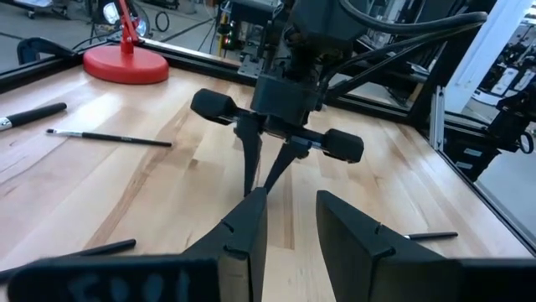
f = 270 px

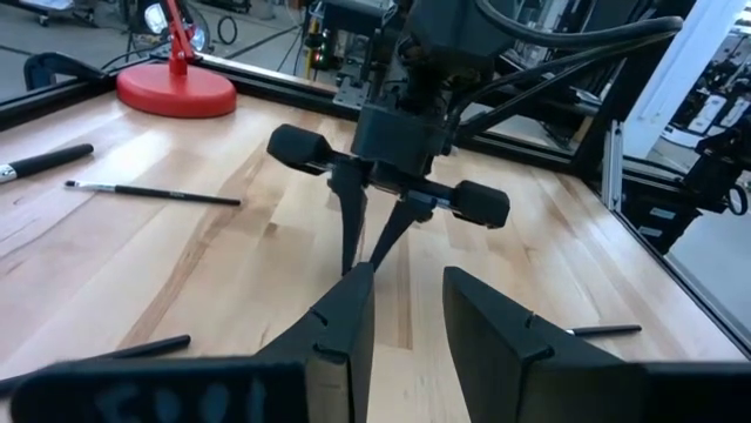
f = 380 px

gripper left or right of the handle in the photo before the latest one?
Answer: Right.
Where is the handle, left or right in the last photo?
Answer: Left.
